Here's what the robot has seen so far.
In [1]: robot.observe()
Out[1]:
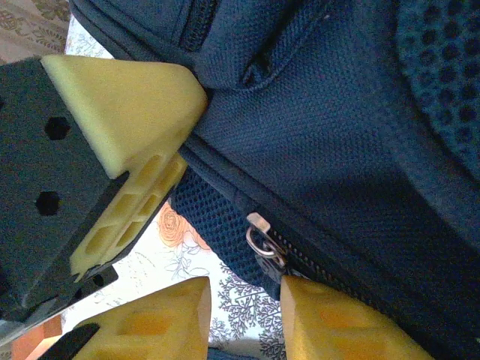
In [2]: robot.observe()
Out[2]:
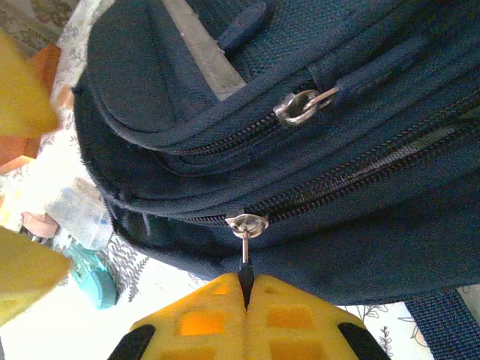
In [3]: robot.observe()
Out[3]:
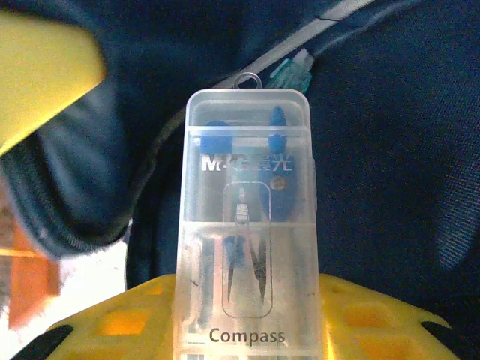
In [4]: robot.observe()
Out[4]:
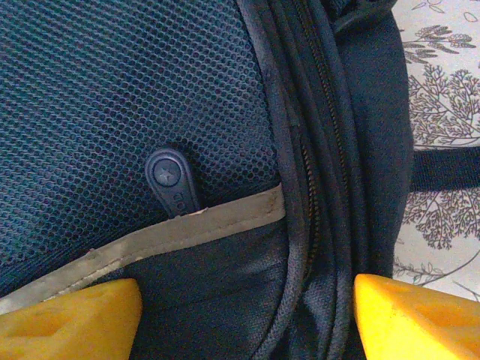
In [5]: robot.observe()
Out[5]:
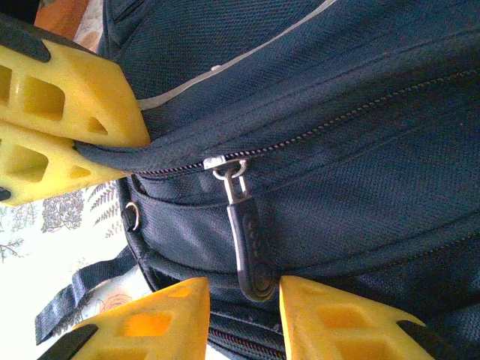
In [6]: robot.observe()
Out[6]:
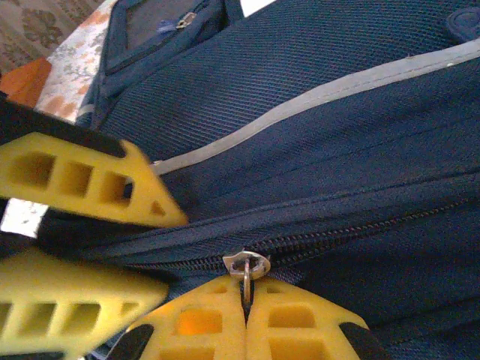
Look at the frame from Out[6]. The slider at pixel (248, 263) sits 8 cm from the camera.
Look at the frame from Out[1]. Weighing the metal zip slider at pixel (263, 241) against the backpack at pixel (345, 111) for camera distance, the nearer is the backpack.
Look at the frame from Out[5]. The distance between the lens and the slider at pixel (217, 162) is 8 cm.
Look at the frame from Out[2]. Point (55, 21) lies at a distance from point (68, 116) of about 29 cm.
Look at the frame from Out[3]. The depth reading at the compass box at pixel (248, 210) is 8 cm.
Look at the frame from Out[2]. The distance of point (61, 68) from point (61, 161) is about 20 cm.
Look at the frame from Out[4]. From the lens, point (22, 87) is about 9 cm away.
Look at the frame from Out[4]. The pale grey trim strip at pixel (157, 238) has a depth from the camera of 9 cm.
